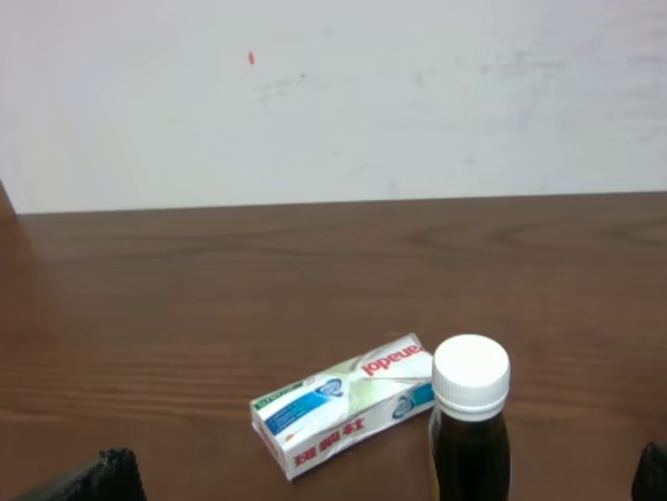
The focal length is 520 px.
the bottle at (469, 440) forward distance from tips along the gripper's axis: 8 cm
the white toothpaste box at (327, 412) lateral position vs fingertips: 3 cm left
the white cap at (472, 360) offset left or right of the gripper: 4 cm right
the white toothpaste box at (327, 412) forward separation from the fingertips along the gripper's axis: 16 cm
side shift to align with the bottle at (469, 440): 4 cm right
